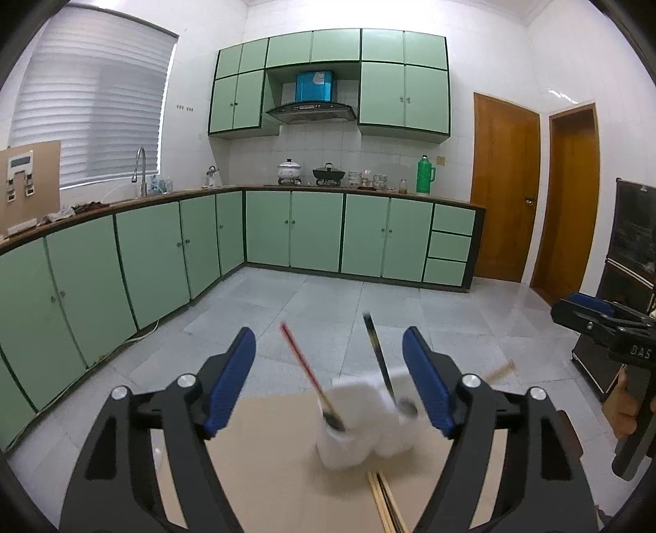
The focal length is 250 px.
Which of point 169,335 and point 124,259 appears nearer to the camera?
point 124,259

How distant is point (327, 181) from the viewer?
7.241 ft

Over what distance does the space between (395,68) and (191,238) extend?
2.132 meters

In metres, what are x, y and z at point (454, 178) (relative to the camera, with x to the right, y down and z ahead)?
(1.264, -0.920, 2.210)

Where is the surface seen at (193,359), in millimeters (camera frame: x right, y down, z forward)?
(-694, 460, 1096)

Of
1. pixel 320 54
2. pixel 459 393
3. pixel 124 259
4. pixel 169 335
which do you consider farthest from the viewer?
pixel 320 54

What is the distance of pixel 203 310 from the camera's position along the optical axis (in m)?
1.543

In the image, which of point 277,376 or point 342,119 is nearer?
point 277,376

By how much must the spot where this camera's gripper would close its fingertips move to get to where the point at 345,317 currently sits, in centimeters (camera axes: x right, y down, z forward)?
(10.5, 27.6, 149.0)

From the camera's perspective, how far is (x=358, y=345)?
1343mm

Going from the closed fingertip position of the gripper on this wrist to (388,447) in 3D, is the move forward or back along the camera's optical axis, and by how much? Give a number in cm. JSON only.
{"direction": "forward", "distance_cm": 13.6}

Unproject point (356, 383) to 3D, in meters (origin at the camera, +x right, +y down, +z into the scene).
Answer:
(0.032, 0.134, 0.276)

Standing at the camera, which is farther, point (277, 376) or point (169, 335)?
point (169, 335)

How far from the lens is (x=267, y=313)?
1.606 metres

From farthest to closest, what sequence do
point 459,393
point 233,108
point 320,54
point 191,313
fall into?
point 233,108 → point 320,54 → point 191,313 → point 459,393

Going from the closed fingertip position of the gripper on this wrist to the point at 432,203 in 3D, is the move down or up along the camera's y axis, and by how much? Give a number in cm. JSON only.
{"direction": "up", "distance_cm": 55.7}

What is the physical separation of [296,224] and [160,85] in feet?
5.975

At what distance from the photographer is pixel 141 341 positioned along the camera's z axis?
1.127 meters

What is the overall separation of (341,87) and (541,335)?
9.547ft

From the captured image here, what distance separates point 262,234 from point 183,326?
1180mm

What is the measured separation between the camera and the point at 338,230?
2103 mm

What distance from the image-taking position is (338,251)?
7.119ft

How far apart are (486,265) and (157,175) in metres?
3.350

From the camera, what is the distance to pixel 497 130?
6.256 feet

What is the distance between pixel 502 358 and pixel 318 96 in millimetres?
2539

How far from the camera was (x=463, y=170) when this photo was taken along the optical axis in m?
2.161

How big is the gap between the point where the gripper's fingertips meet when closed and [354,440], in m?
0.158
